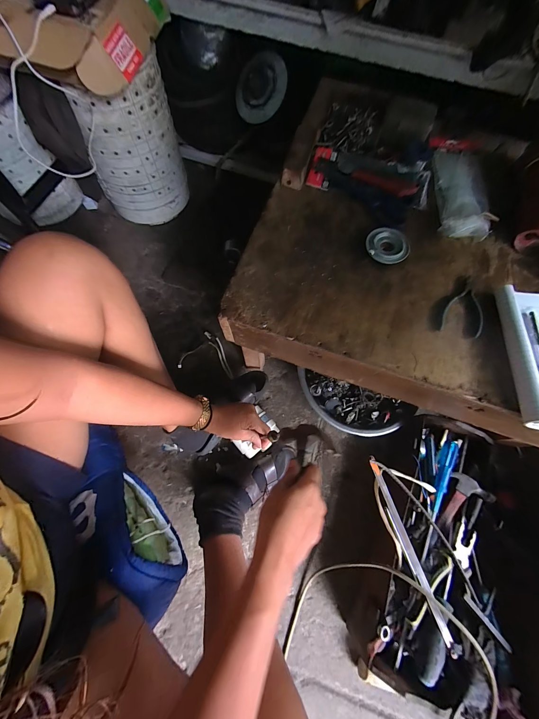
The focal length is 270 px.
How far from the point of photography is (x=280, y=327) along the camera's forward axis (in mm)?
422

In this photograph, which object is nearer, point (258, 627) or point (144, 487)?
point (258, 627)

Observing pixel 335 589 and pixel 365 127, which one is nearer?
pixel 365 127

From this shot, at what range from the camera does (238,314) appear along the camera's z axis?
42.7 cm

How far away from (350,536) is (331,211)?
69.2 centimetres

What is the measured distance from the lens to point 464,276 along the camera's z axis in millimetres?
454

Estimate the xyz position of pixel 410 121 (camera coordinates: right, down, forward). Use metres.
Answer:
(0.268, -0.453, 0.511)

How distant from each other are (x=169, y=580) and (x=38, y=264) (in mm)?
468

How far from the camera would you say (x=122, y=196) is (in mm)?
746

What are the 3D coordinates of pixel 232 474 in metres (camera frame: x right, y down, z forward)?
(-0.082, 0.252, 0.592)

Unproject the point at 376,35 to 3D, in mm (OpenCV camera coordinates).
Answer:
(220, -667, 554)

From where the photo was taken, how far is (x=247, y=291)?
44.2 cm

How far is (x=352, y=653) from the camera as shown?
542 mm

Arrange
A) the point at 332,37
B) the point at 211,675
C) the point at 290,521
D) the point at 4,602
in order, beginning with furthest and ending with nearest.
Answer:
the point at 332,37 → the point at 290,521 → the point at 211,675 → the point at 4,602

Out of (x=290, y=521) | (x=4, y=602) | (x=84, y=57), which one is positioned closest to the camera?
(x=4, y=602)

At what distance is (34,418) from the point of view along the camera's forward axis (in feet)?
0.948

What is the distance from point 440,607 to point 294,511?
1.193 feet

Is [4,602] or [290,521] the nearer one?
[4,602]

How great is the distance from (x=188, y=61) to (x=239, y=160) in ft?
0.833

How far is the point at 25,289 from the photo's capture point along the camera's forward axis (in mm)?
311

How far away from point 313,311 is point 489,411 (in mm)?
306

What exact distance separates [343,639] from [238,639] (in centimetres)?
48.6

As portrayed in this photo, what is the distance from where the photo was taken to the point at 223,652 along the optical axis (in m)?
0.232
